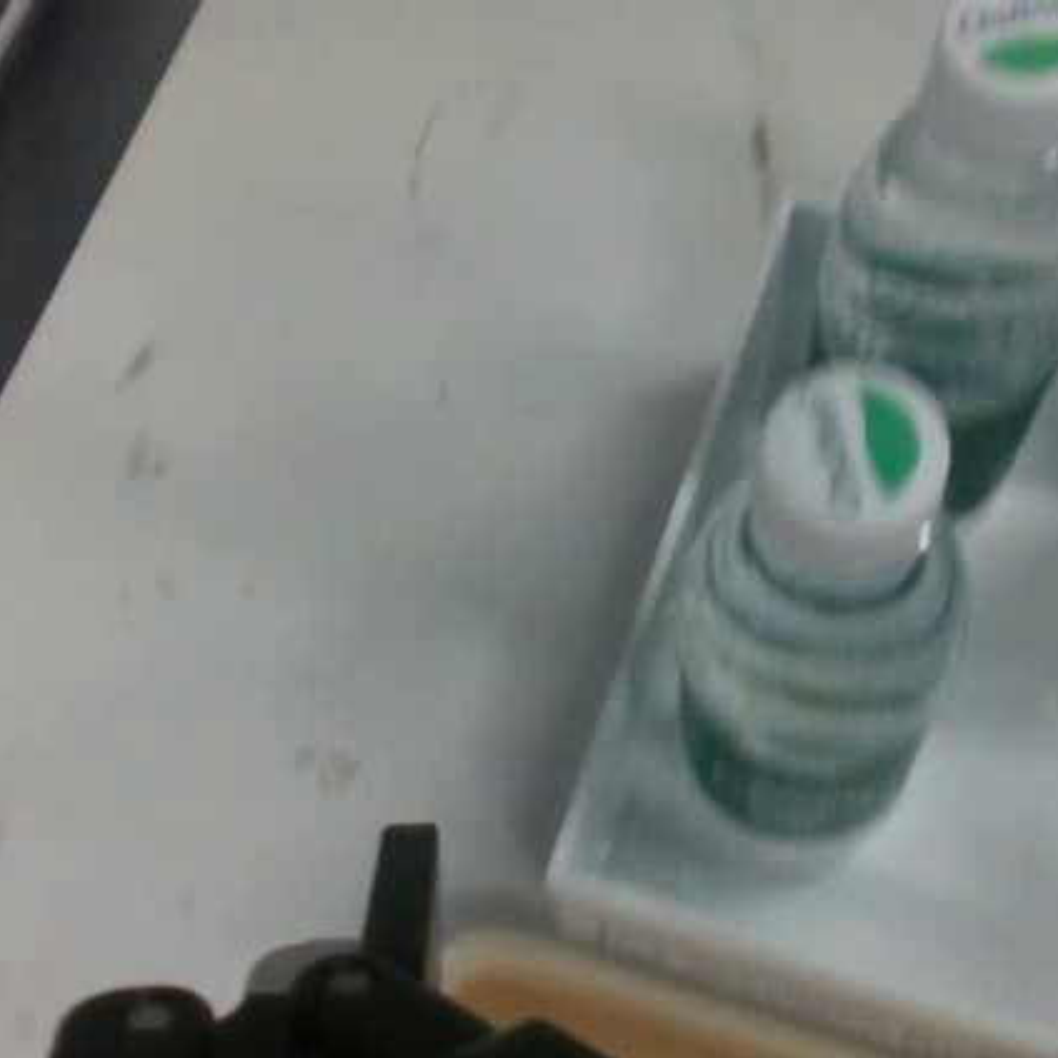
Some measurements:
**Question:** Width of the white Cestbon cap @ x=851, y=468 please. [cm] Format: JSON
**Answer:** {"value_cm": 3.0}

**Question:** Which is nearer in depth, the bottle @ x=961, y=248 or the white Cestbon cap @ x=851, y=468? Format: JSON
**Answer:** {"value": "white Cestbon cap"}

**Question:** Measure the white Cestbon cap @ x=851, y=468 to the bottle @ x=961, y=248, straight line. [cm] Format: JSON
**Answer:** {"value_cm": 9.0}

